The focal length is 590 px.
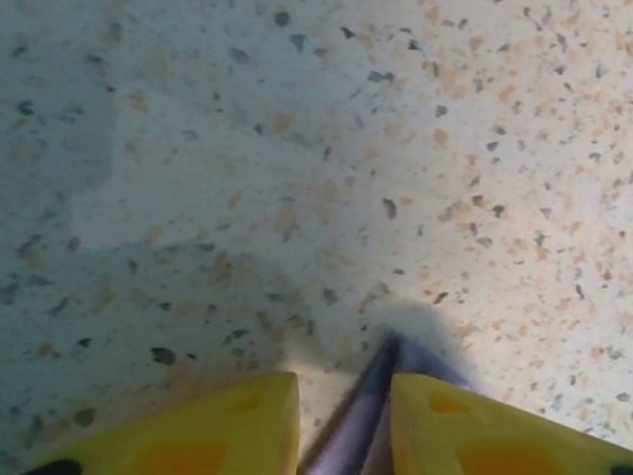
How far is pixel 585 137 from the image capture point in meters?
0.123

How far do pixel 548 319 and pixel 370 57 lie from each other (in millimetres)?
71

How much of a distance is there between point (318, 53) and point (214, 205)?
0.029 metres

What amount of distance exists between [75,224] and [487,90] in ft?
0.248

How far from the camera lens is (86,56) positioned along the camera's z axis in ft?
0.251

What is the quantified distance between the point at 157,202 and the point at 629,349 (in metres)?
0.120

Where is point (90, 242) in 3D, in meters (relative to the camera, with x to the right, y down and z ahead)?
(-0.031, 0.001, 0.081)

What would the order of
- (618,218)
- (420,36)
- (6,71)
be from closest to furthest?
(6,71)
(420,36)
(618,218)

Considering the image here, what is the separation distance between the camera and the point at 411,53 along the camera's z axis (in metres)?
0.099

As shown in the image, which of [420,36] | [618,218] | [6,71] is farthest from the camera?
[618,218]

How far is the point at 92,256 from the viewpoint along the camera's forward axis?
82mm

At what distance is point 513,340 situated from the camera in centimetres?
12.3

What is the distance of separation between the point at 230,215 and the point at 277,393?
1.05 inches

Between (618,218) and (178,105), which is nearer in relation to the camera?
(178,105)

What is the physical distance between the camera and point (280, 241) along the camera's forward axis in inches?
3.72

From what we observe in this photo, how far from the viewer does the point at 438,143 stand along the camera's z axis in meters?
0.105

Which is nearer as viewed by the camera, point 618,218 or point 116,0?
point 116,0

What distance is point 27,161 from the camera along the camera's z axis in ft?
0.249

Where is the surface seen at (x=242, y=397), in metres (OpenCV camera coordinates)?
(-0.010, 0.022, 0.083)

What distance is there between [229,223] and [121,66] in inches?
1.07

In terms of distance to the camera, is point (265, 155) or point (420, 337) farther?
point (420, 337)

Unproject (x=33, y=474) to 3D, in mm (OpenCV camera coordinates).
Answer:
(-30, 25, 65)

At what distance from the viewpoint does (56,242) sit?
3.13 inches
